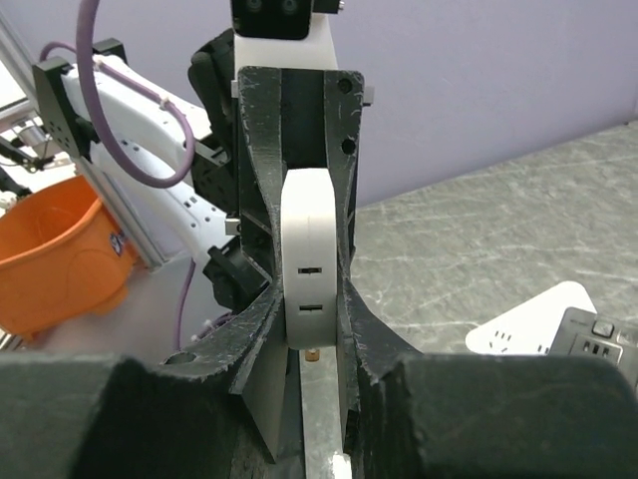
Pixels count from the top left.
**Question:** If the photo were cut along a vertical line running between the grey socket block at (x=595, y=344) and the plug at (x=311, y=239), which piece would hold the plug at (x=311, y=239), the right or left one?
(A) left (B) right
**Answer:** A

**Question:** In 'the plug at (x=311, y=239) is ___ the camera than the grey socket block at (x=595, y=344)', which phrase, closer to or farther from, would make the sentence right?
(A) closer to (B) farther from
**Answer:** A

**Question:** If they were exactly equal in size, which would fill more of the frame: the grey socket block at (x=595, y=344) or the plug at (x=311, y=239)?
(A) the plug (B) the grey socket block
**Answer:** A

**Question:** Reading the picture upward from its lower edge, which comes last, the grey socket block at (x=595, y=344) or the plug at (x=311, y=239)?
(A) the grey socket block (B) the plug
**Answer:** B

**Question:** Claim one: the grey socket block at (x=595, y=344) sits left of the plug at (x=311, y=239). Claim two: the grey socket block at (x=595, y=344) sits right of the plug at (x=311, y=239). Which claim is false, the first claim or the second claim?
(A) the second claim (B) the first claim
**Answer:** B

